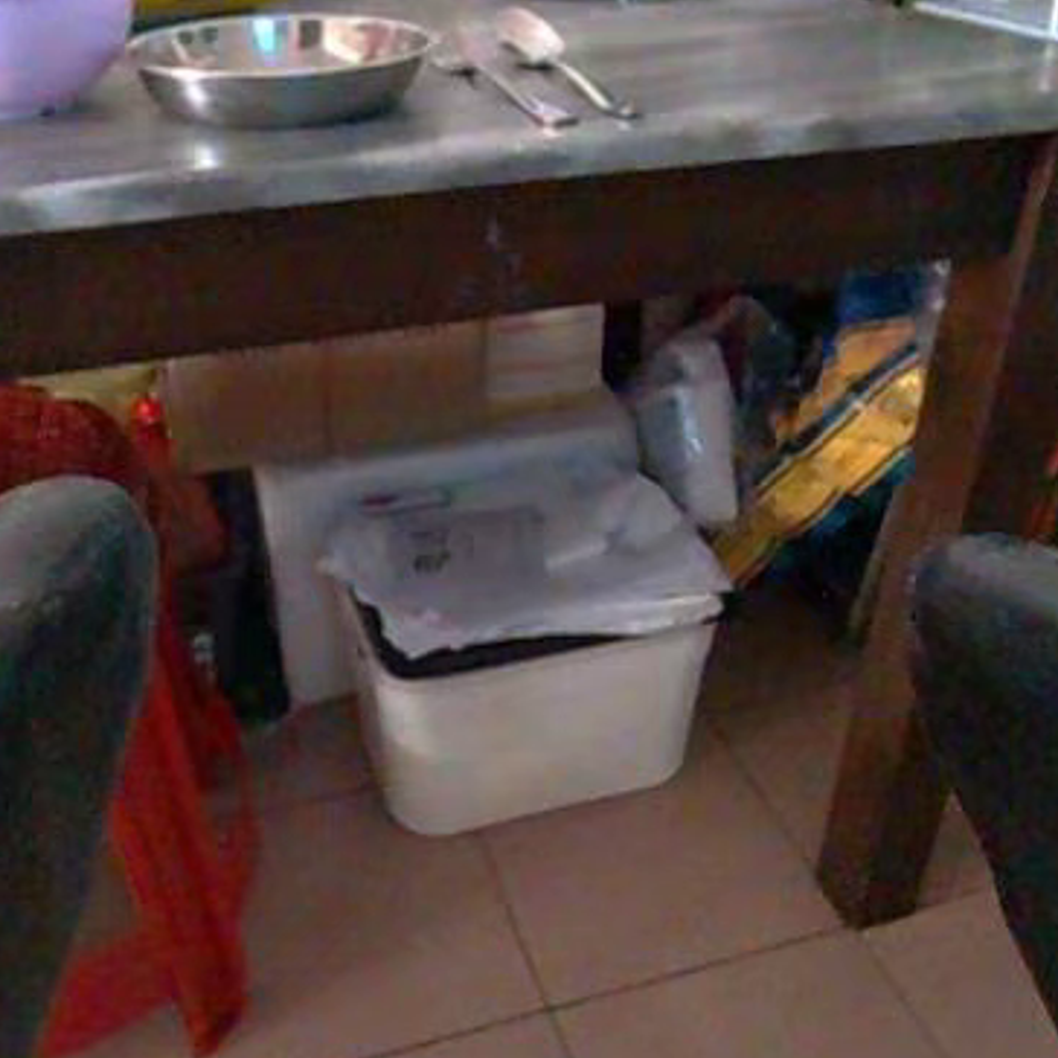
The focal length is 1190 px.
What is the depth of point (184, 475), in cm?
111.4
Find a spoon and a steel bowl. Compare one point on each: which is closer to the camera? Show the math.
Spoon: pixel (539, 47), depth: about 67.5 cm
Steel bowl: pixel (233, 79), depth: about 53.6 cm
Depths: 53.6 < 67.5
Answer: steel bowl
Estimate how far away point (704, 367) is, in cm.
118.9
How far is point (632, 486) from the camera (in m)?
1.076
